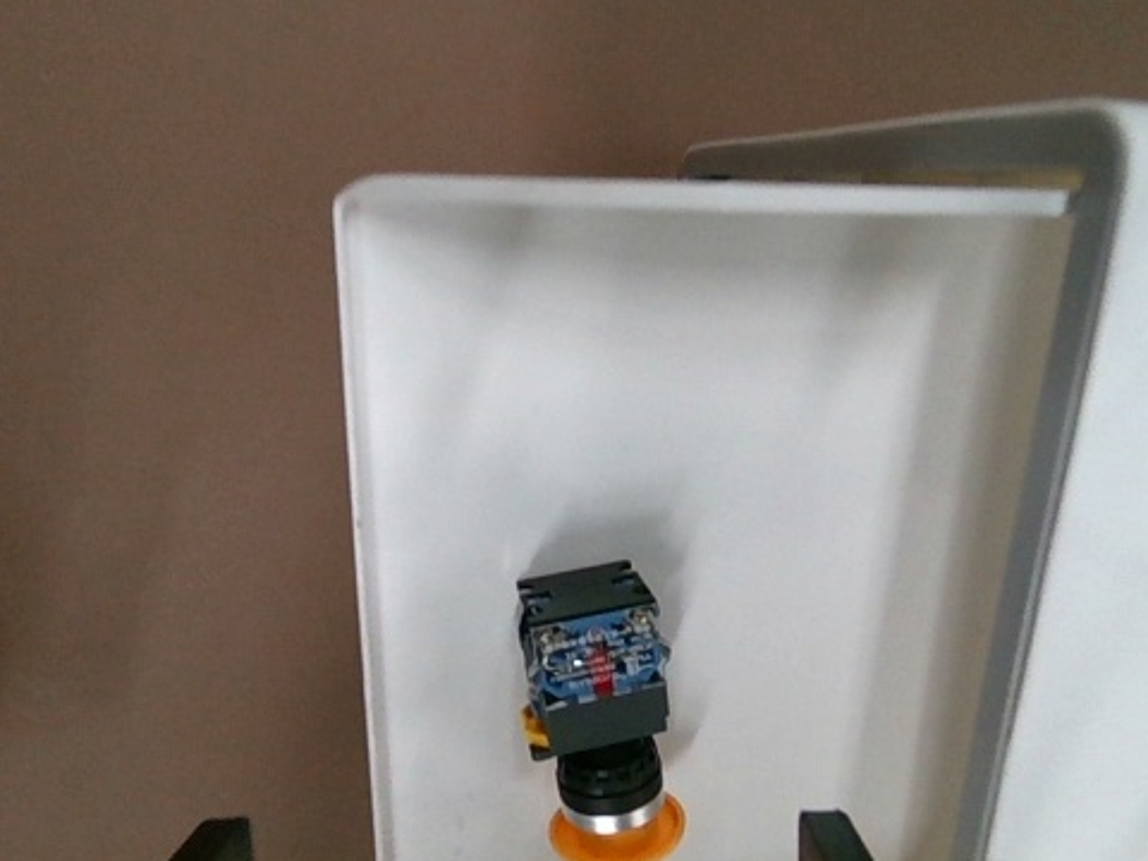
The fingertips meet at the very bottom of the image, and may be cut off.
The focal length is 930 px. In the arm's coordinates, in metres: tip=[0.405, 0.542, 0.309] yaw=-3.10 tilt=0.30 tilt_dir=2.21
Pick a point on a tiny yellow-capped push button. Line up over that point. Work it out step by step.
Tiny yellow-capped push button: pixel (594, 718)
Spot straight below the gripper: (487, 604)
Gap right in the image ~ 0.021 m
Gap up in the image ~ -0.009 m
Image right, in the arm's axes = (cos(yaw), sin(yaw)) = (cos(-3.10), sin(-3.10)) = (-0.999, -0.042)
Image up, in the arm's axes = (-sin(yaw), cos(yaw)) = (0.042, -0.999)
Move = gap right * image right + gap up * image up = 0.021 * (-0.999, -0.042) + (-0.009) * (0.042, -0.999) = (-0.021, 0.008) m
Goal = tip + move = (0.405, 0.542) + (-0.021, 0.008) = (0.384, 0.550) m
Length of the move = sqrt((-0.021)**2 + 0.008**2) = 0.022 m
Lined up before moving (within 0.02 m)? 0.022 >= 0.02, so no
